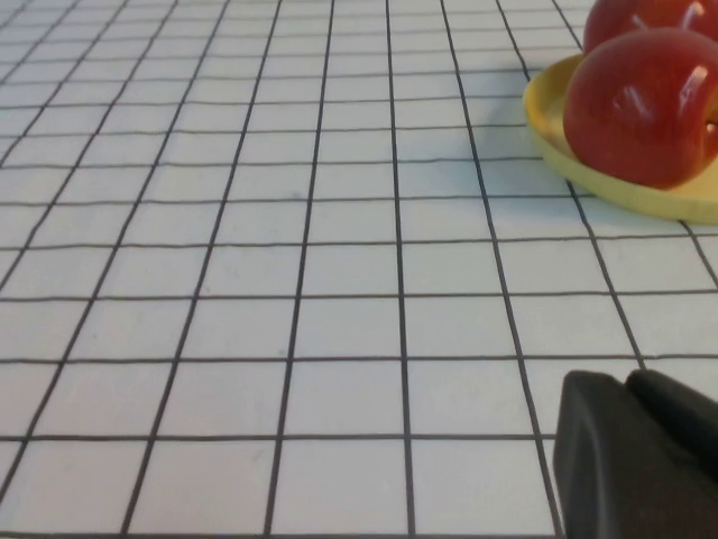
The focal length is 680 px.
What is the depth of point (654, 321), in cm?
29.6
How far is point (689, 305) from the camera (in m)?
0.301
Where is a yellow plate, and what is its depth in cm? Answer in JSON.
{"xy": [691, 201], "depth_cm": 33.1}
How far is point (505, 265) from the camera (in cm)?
32.8
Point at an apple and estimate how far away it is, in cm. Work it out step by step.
Position in the image: (642, 96)
Endpoints: (640, 32), (640, 183)
Size in the image = 183 − 32 = 151 px
Physical size ≈ 7.4 cm
Distance = focal length × physical size ÷ size in the image = 680 × 7.4 ÷ 151 = 33.3 cm
